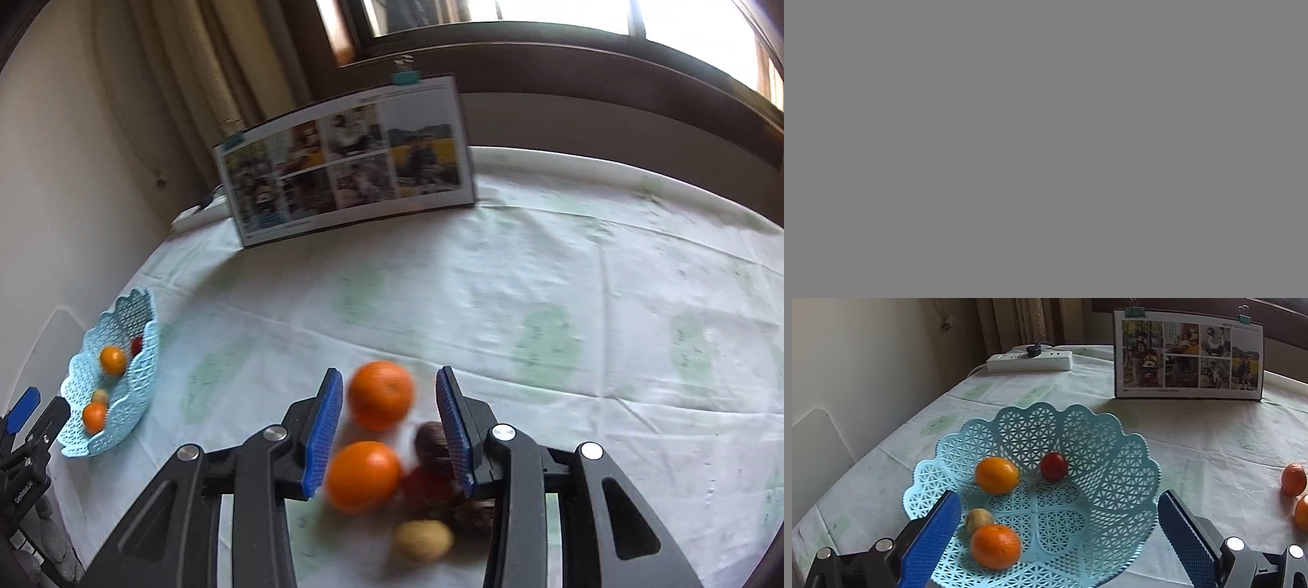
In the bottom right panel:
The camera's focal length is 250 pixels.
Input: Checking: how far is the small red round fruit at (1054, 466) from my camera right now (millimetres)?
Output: 247 millimetres
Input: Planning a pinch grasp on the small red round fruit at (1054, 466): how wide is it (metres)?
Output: 0.03 metres
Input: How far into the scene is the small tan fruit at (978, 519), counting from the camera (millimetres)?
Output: 193 millimetres
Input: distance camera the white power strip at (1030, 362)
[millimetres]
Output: 504 millimetres
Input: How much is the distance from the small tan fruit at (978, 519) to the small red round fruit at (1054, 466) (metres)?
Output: 0.09 metres
